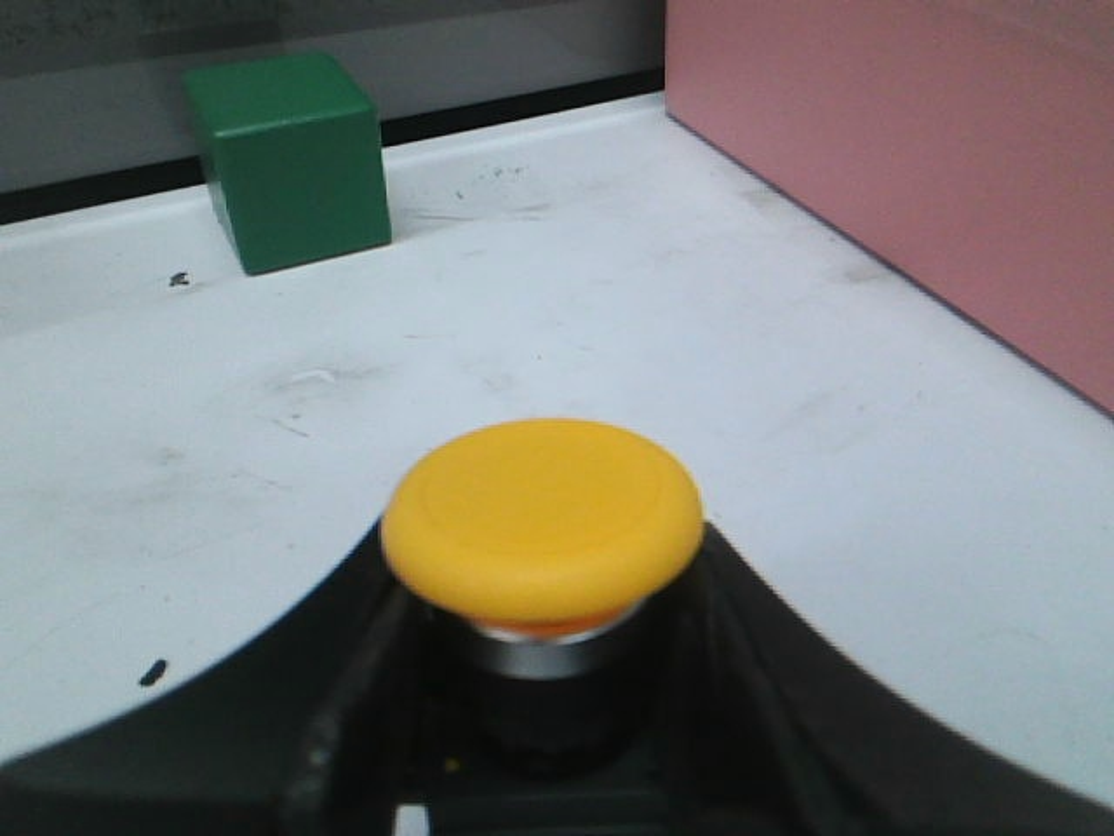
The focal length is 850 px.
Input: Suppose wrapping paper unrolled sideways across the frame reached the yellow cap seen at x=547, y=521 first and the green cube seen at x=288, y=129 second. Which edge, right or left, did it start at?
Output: right
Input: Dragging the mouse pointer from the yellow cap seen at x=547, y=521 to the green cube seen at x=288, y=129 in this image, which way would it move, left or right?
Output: left
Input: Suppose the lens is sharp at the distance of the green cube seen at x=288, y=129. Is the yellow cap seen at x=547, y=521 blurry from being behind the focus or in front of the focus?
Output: in front of the focus
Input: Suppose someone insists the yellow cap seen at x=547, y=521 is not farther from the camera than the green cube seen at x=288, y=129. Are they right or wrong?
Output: right
